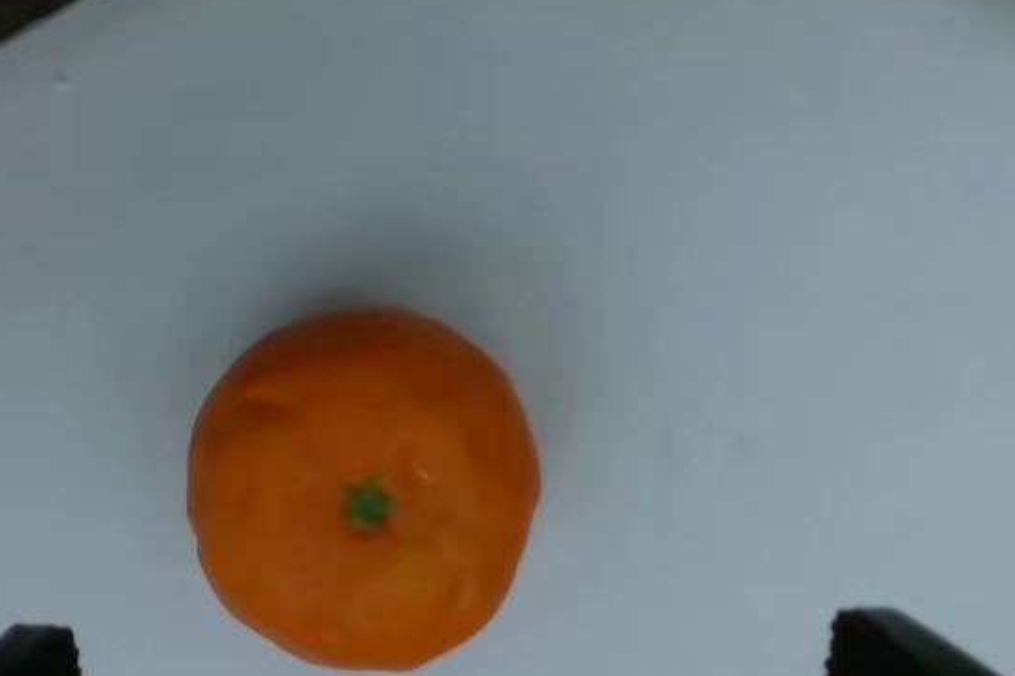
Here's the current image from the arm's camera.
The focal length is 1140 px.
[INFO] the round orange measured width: 66 millimeters.
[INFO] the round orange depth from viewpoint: 202 millimeters.
